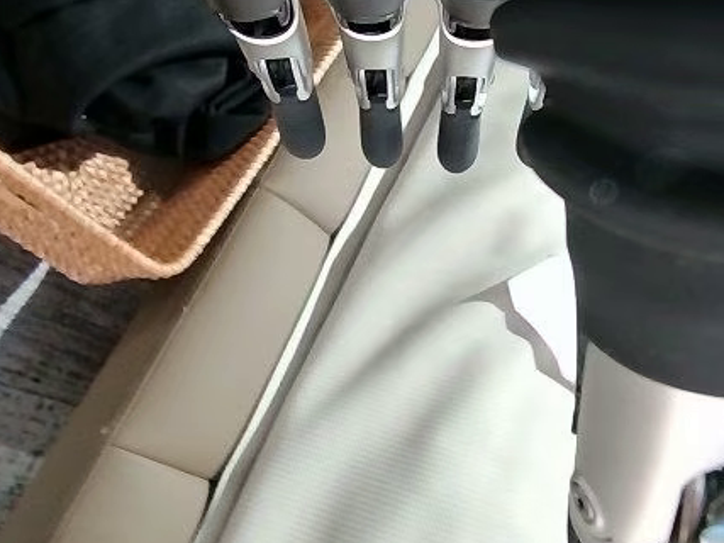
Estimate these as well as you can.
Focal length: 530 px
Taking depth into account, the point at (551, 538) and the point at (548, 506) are 20 mm apart.
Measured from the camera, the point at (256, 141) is 451 mm away.
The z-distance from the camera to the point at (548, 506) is 350 mm.
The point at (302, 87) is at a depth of 154 mm.
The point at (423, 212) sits 458 mm from the camera.
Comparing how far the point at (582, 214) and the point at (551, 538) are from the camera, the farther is the point at (551, 538).
